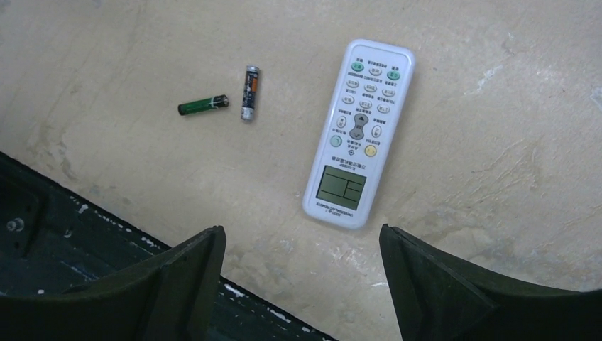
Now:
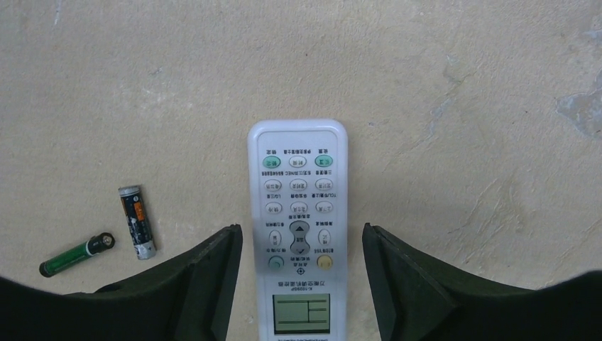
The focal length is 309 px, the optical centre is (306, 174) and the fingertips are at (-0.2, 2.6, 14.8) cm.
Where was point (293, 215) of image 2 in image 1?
[360, 108]
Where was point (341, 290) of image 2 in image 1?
[376, 177]
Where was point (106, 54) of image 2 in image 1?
out of view
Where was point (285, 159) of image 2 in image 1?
[367, 67]
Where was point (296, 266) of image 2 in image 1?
[349, 148]
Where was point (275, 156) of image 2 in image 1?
[361, 63]
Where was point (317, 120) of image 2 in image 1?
[398, 47]
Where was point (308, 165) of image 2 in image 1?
[382, 75]
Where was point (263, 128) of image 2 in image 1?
[359, 42]
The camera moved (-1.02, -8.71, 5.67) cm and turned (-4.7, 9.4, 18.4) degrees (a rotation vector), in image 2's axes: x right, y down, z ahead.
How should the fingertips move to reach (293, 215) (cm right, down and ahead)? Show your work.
In image 1: (360, 108)
Lens distortion: small
With the camera's turn undone = (360, 108) rotated by (4.7, -9.4, -18.4) degrees = (282, 76)
Parallax in y = 76 - 215 = -139 px
Pixels from centre = 76 - 174 = -98 px
Depth = (focal length * move down - pixels from centre * move ahead) / parallax = (309 * (-8.71) - (-98) * 5.67) / (-139) = (-2691.39 - (-555.66)) / (-139) = -2135.73 / (-139) = 15.4 cm
Right of the camera = (x - centre x) * depth / focal length = (293 - 306) * 15.4 / 309 = -0.6 cm
Down from the camera = (y - centre y) * depth / focal length = (215 - 174) * 15.4 / 309 = 2.0 cm
Offset = (right, down, depth) - fingertips = (-0.6, 2.0, 15.4) - (-0.2, 2.6, 14.8) = (-0.4, -0.6, 0.6) cm
Is that point where the fingertips would close? maybe
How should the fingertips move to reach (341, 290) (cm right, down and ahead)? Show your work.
In image 1: (376, 177)
Lens distortion: small
With the camera's turn undone = (376, 177) rotated by (4.7, -9.4, -18.4) degrees = (319, 138)
Parallax in y = 138 - 290 = -152 px
Pixels from centre = 138 - 174 = -36 px
Depth = (focal length * move down - pixels from centre * move ahead) / parallax = (309 * (-8.71) - (-36) * 5.67) / (-152) = (-2691.39 - (-204.12)) / (-152) = -2487.27 / (-152) = 16.4 cm
Right of the camera = (x - centre x) * depth / focal length = (341 - 306) * 16.4 / 309 = 1.9 cm
Down from the camera = (y - centre y) * depth / focal length = (290 - 174) * 16.4 / 309 = 6.2 cm
Offset = (right, down, depth) - fingertips = (1.9, 6.2, 16.4) - (-0.2, 2.6, 14.8) = (2.1, 3.6, 1.6) cm
Is that point where the fingertips would close? no
